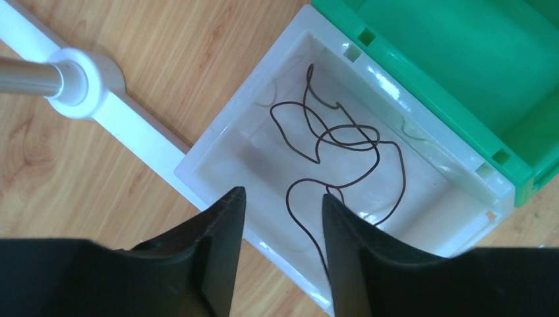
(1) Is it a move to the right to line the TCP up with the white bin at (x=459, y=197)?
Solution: Yes.
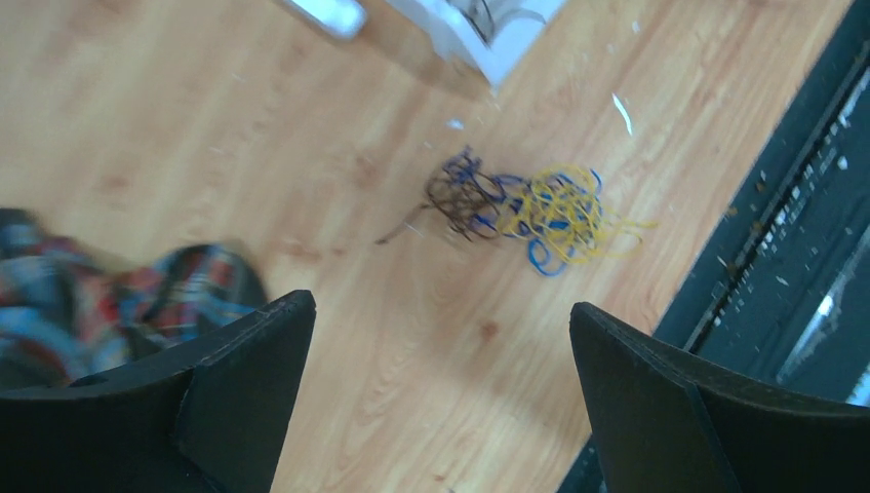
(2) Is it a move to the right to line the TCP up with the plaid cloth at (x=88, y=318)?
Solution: No.
